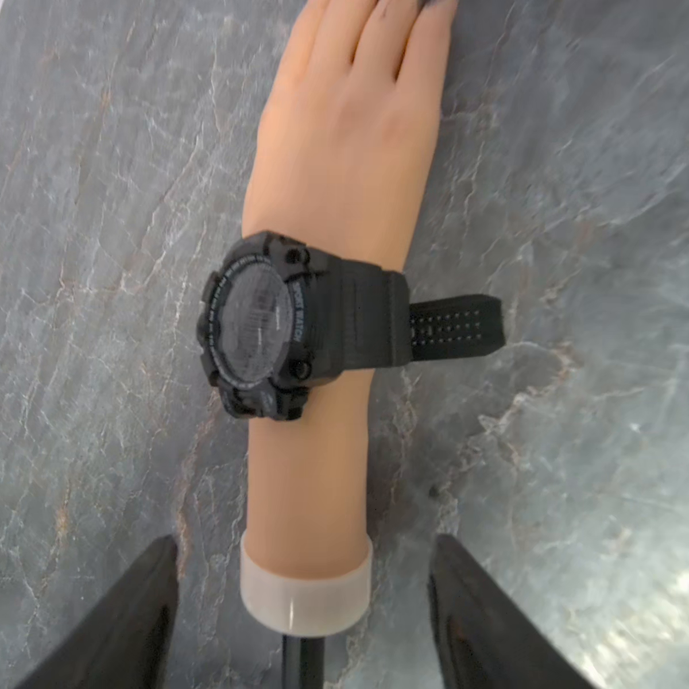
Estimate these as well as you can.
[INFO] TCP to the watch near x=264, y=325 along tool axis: 4 cm
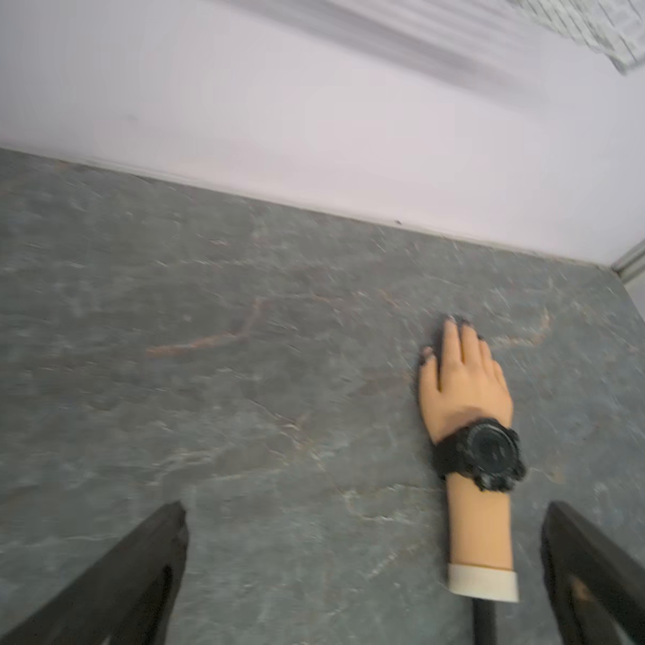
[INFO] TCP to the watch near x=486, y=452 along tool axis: 15 cm
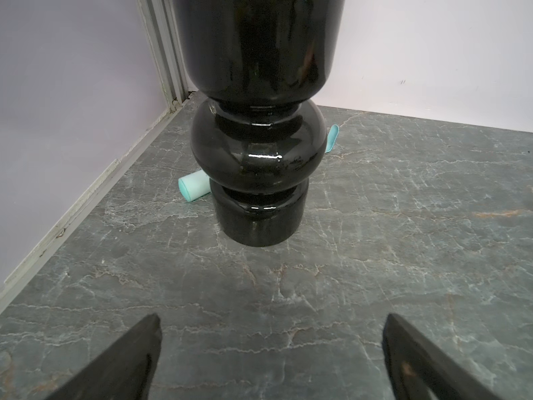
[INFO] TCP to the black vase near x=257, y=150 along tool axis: 9 cm
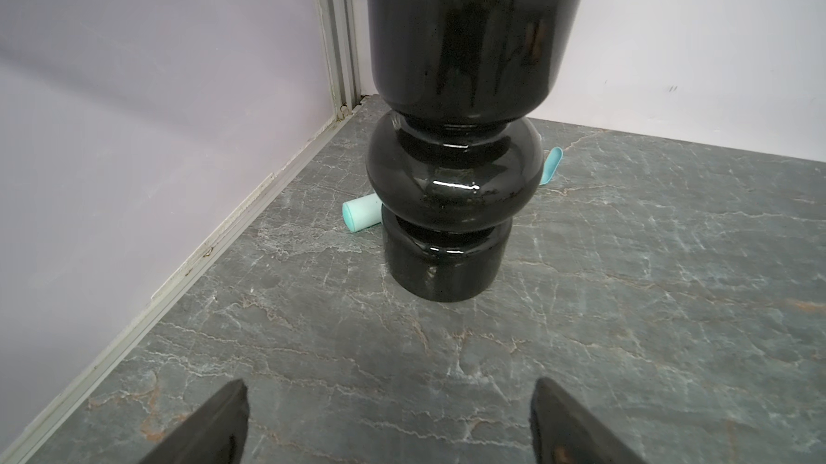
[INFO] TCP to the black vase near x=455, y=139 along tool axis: 10 cm
